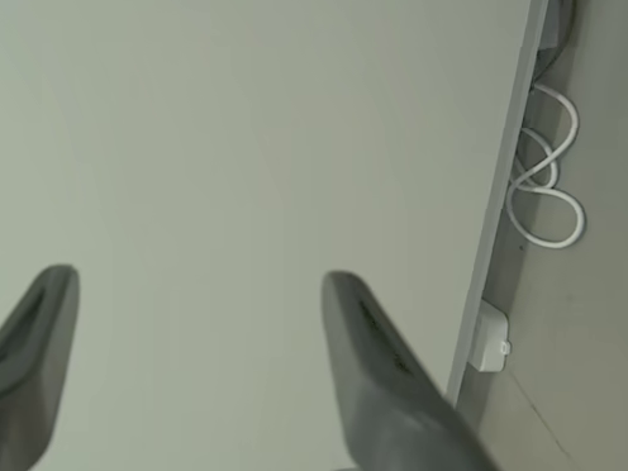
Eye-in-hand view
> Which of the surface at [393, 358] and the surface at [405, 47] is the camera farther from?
the surface at [405, 47]
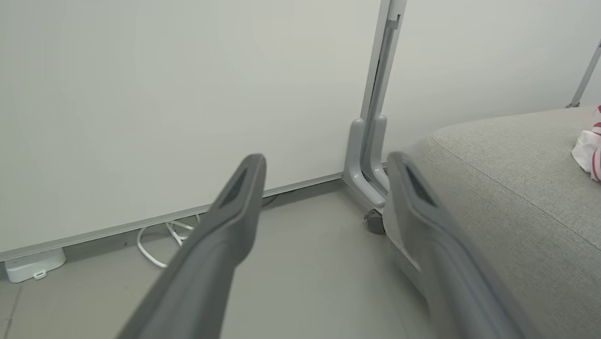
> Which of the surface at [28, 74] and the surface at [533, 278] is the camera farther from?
the surface at [28, 74]
